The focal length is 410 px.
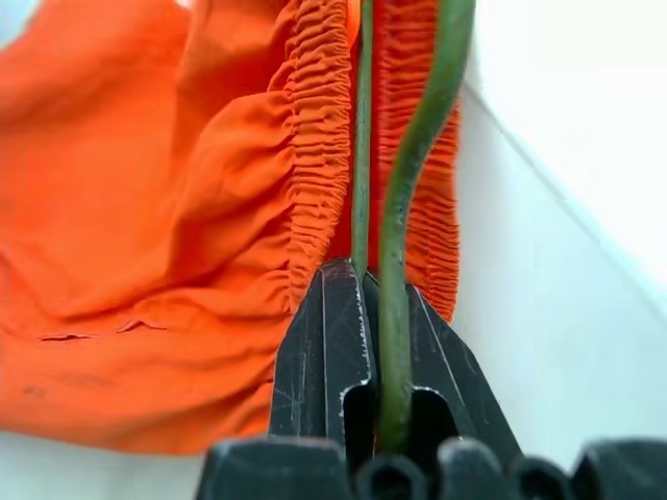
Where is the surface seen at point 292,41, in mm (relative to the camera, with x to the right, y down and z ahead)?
(-10, -55, 108)

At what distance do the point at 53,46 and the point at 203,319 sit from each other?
0.158 metres

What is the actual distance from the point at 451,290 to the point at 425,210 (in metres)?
0.021

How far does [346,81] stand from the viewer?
9.8 centimetres

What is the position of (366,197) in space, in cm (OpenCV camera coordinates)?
(0.9, -1.2, 9.7)

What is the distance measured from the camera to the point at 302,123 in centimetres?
10.5

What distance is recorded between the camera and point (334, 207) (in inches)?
3.98

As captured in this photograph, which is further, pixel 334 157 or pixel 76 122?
pixel 76 122

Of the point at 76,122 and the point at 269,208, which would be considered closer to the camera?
the point at 269,208

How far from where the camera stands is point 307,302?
74mm

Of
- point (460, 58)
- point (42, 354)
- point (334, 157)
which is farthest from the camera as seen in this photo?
point (42, 354)

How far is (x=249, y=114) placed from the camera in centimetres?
11.6

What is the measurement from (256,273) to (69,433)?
8.9 cm

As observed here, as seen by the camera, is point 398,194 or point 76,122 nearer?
point 398,194

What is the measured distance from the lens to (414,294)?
0.240 ft

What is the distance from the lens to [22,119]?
0.194m

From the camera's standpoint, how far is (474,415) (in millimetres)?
56

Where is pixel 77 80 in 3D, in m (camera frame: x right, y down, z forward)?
(-0.114, -0.077, 0.185)

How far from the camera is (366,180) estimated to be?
0.320 feet

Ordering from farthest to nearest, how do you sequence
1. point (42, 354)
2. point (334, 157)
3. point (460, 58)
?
point (42, 354), point (334, 157), point (460, 58)

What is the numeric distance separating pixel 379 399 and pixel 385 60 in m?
0.077

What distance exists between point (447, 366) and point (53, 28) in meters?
0.230
